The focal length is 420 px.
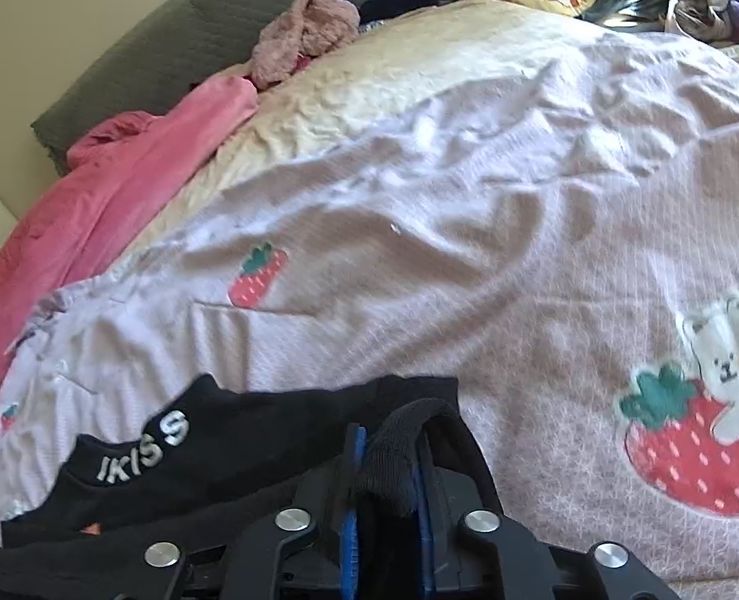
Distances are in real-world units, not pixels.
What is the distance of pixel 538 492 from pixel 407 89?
1.906 ft

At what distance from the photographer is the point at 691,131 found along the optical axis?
21.1cm

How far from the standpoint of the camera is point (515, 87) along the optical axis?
35.7 centimetres

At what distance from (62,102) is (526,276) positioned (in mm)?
2388

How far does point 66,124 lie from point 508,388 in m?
2.368

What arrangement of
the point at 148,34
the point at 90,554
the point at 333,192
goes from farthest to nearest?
the point at 148,34, the point at 333,192, the point at 90,554

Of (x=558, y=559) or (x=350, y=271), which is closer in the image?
(x=558, y=559)

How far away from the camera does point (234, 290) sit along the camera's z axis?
1.055 feet

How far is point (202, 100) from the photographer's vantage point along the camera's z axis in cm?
91.0

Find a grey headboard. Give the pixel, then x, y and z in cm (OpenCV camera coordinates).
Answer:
(265,14), at (-44.4, -121.5, 144.6)

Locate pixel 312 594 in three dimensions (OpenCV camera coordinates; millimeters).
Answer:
(-10, 49, 58)

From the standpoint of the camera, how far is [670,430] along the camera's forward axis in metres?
0.120

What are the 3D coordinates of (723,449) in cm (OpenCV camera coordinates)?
(12.7, 5.1, 10.4)

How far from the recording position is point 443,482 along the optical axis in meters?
0.088

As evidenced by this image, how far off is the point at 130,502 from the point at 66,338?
1.327ft

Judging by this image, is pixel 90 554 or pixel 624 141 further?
pixel 624 141

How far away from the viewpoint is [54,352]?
467 mm

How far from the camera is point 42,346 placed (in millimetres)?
594
